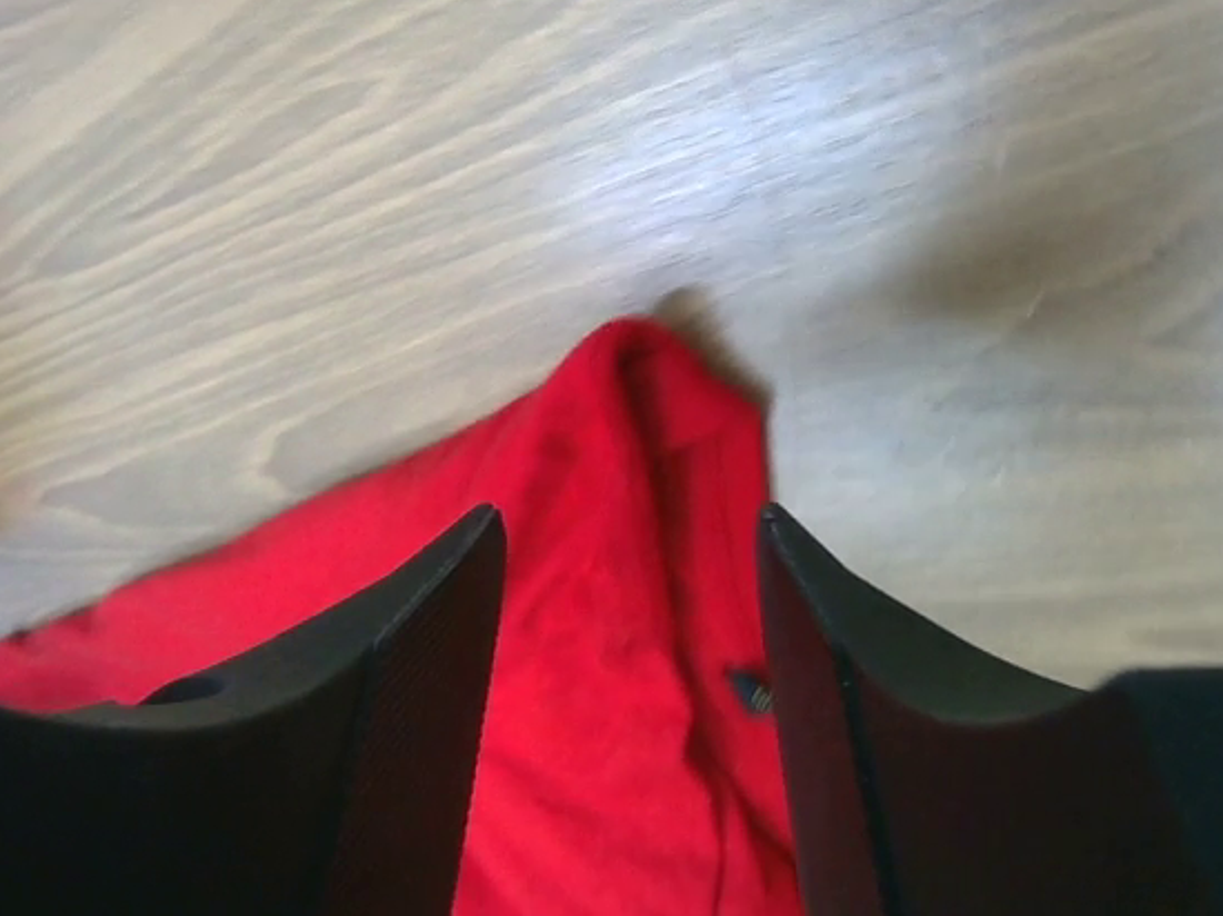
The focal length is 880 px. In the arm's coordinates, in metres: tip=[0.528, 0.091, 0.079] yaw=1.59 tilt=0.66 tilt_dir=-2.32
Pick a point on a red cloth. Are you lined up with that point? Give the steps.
Red cloth: pixel (625, 808)
Going straight down, the gripper lands at: (767, 391)
Error right in the image ≈ -0.037 m
Error up in the image ≈ -0.145 m
Image right, in the arm's axes = (cos(yaw), sin(yaw)) = (cos(1.59), sin(1.59)) = (-0.019, 1.000)
Image up, in the arm's axes = (-sin(yaw), cos(yaw)) = (-1.000, -0.019)
Move = error right * image right + error up * image up = -0.037 * (-0.019, 1.000) + (-0.145) * (-1.000, -0.019) = (0.146, -0.034) m
New position = tip + move = (0.528, 0.091) + (0.146, -0.034) = (0.674, 0.057) m
Length of the move = sqrt(0.146^2 + (-0.034)^2) = 0.150 m
Lined up (within 0.02 m)? 0.150 >= 0.02, so no
